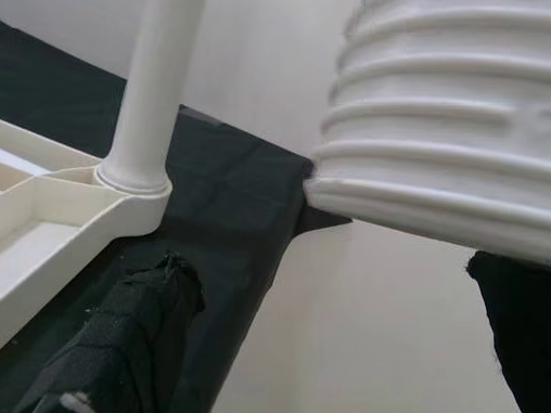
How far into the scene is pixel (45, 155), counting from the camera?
approximately 35.1 cm

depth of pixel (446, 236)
approximately 6.3 cm

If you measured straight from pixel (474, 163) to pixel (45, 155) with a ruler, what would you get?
approximately 35.6 cm

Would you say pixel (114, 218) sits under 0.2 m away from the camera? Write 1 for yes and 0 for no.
0

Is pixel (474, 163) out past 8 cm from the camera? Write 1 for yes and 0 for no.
0

